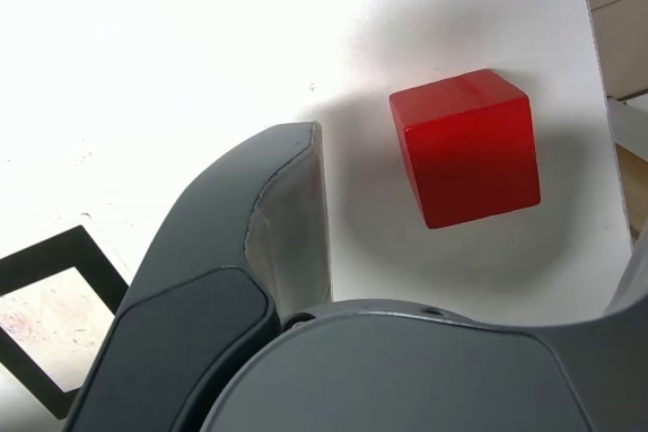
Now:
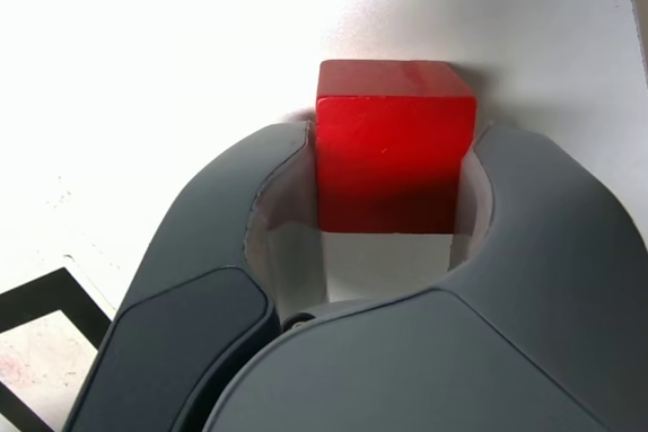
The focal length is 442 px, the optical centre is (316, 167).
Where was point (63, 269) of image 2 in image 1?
[80, 226]
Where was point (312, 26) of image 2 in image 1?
[320, 5]
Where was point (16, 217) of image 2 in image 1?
[39, 176]
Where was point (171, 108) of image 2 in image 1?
[191, 76]
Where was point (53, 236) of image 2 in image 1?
[73, 195]
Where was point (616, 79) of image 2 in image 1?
[579, 59]
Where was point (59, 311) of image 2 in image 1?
[73, 268]
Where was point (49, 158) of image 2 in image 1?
[74, 120]
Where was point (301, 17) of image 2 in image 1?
out of view
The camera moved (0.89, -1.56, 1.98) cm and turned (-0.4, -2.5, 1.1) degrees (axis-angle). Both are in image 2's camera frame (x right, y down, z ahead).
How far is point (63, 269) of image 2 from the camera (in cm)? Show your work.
In image 1: (80, 226)
Lens distortion: small
Corrected for the turn = (80, 226) rotated by (0.4, 2.5, -1.1) degrees = (106, 226)
Disparity in x = 106 - 63 = 43 px
Pixels from centre = 106 - 316 = -210 px
Depth = (focal length · move right - pixels from centre · move ahead) / disparity = (442 · 0.89 - (-210) · 1.98) / 43 = (393.38 - (-415.8)) / 43 = 809.18 / 43 = 18.8 cm
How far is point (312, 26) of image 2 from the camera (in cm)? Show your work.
In image 1: (320, 5)
Lens distortion: small
Corrected for the turn = (320, 5) rotated by (0.4, 2.5, -1.1) degrees = (336, 1)
Disparity in y = 1 - 26 = -25 px
Pixels from centre = 1 - 167 = -166 px
Depth = (focal length · move down - pixels from centre · move ahead) / disparity = (442 · (-1.56) - (-166) · 1.98) / (-25) = (-689.52 - (-328.68)) / (-25) = -360.84 / (-25) = 14.4 cm
